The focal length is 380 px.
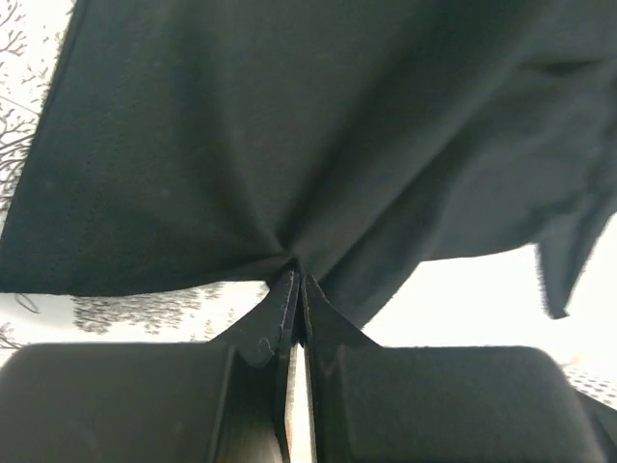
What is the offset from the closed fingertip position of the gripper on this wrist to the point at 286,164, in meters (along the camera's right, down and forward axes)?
(-0.005, -0.048, 0.010)

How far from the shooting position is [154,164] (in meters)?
0.13

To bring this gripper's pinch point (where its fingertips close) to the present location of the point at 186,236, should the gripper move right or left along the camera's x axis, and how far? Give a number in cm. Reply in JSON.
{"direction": "left", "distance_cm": 4.2}

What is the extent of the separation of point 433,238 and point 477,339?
0.16 metres

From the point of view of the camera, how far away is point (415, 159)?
6.98 inches

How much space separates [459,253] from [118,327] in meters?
0.22

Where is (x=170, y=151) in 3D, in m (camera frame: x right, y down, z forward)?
(-0.045, -0.028, 0.129)

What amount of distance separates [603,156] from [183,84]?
334 mm

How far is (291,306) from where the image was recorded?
0.11 meters

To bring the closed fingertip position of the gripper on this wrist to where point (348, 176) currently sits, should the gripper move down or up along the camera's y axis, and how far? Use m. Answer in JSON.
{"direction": "up", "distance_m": 0.044}

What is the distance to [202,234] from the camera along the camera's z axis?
146 millimetres

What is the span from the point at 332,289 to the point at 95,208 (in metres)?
0.12

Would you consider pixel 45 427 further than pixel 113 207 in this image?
No

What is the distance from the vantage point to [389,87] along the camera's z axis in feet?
0.56

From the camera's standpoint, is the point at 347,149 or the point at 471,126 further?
the point at 471,126

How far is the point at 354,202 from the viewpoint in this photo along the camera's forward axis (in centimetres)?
17.3

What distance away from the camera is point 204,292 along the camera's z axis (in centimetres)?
15.5

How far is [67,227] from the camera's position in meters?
0.12

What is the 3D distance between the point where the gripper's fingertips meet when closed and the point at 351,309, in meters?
0.07

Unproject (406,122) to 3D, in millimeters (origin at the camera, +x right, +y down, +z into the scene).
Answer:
(48, -51, 171)

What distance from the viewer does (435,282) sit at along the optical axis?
260 millimetres

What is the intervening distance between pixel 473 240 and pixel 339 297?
121 mm

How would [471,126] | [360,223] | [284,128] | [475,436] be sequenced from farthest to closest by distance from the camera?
[471,126], [360,223], [284,128], [475,436]

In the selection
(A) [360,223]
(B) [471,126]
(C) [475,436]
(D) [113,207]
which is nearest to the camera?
(C) [475,436]

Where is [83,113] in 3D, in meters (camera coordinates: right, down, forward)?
(-0.064, -0.036, 0.111)

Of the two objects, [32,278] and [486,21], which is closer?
[32,278]

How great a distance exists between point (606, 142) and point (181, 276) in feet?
1.08
